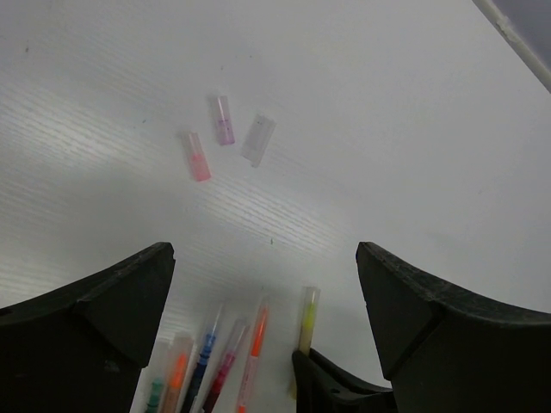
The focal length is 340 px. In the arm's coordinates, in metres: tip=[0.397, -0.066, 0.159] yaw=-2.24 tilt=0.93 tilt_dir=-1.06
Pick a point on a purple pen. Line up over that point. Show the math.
Purple pen: at (239, 330)
Going straight down, the gripper lands at: (193, 223)
Gap right in the picture ≈ 0.040 m
Gap up in the picture ≈ -0.101 m
Picture right, in the arm's axes = (cos(yaw), sin(yaw)) = (cos(-2.24), sin(-2.24)) = (-0.620, -0.784)
Picture up, in the arm's axes = (-sin(yaw), cos(yaw)) = (0.784, -0.620)
Move = gap right × picture right + gap up × picture up = 0.040 × (-0.620, -0.784) + (-0.101) × (0.784, -0.620) = (-0.104, 0.031) m
Target = tip + move = (0.397, -0.066) + (-0.104, 0.031) = (0.293, -0.035) m
Length of the move = √((-0.104)² + 0.031²) = 0.109 m
Lined up before moving (within 0.02 m)? 0.109 ≥ 0.02, so no
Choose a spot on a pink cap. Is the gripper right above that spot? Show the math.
Pink cap: at (198, 161)
Going straight down, the gripper lands at: (193, 223)
Gap right in the picture ≈ 0.004 m
Gap up in the picture ≈ 0.051 m
Picture right, in the arm's axes = (cos(yaw), sin(yaw)) = (cos(-2.24), sin(-2.24)) = (-0.620, -0.784)
Picture up, in the arm's axes = (-sin(yaw), cos(yaw)) = (0.784, -0.620)
Move = gap right × picture right + gap up × picture up = 0.004 × (-0.620, -0.784) + 0.051 × (0.784, -0.620) = (0.038, -0.035) m
Target = tip + move = (0.397, -0.066) + (0.038, -0.035) = (0.435, -0.101) m
Length of the move = √(0.038² + (-0.035)²) = 0.052 m
Lined up (within 0.02 m)? 0.052 ≥ 0.02, so no
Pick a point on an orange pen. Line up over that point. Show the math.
Orange pen: at (245, 391)
Going straight down, the gripper lands at: (193, 223)
Gap right in the picture ≈ 0.046 m
Gap up in the picture ≈ -0.163 m
Picture right, in the arm's axes = (cos(yaw), sin(yaw)) = (cos(-2.24), sin(-2.24)) = (-0.620, -0.784)
Picture up, in the arm's axes = (-sin(yaw), cos(yaw)) = (0.784, -0.620)
Move = gap right × picture right + gap up × picture up = 0.046 × (-0.620, -0.784) + (-0.163) × (0.784, -0.620) = (-0.156, 0.065) m
Target = tip + move = (0.397, -0.066) + (-0.156, 0.065) = (0.241, -0.001) m
Length of the move = √((-0.156)² + 0.065²) = 0.169 m
Lined up before moving (within 0.02 m)? 0.169 ≥ 0.02, so no
